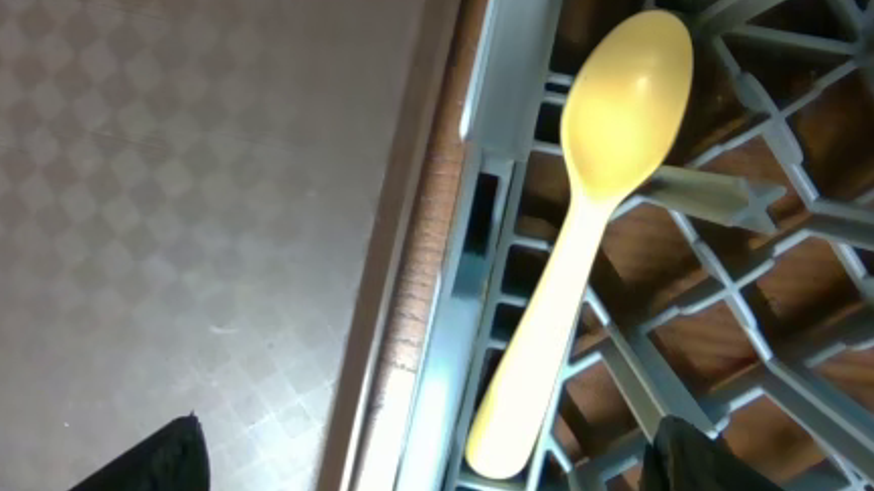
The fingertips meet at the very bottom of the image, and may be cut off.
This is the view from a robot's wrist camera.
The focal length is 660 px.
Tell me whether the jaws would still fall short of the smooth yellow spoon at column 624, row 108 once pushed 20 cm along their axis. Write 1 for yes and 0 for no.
0
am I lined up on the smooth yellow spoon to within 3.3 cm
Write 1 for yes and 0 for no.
0
